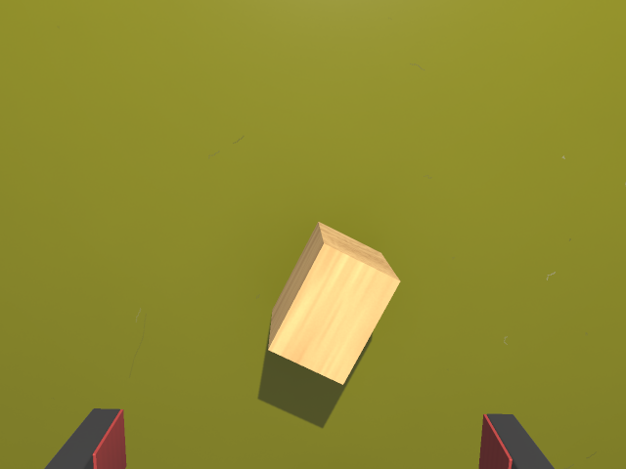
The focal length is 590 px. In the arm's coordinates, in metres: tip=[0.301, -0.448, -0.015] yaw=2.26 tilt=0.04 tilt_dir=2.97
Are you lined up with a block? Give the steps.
Block: pixel (331, 303)
Where the gripper would land: (299, 326)
Offset right in the picture ≈ 0.011 m
Offset up in the picture ≈ 0.008 m
Picture right, in the arm's axes = (cos(yaw), sin(yaw)) = (cos(2.26), sin(2.26)) = (-0.636, 0.772)
Picture up, in the arm's axes = (-sin(yaw), cos(yaw)) = (-0.772, -0.636)
Move = offset right × picture right + offset up × picture up = 0.011 × (-0.636, 0.772) + 0.008 × (-0.772, -0.636) = (-0.013, 0.003) m
New position = tip + move = (0.301, -0.448) + (-0.013, 0.003) = (0.288, -0.445) m
Length of the move = √((-0.013)² + 0.003²) = 0.013 m
Lined up (within 0.02 m)? 0.013 < 0.02, so yes
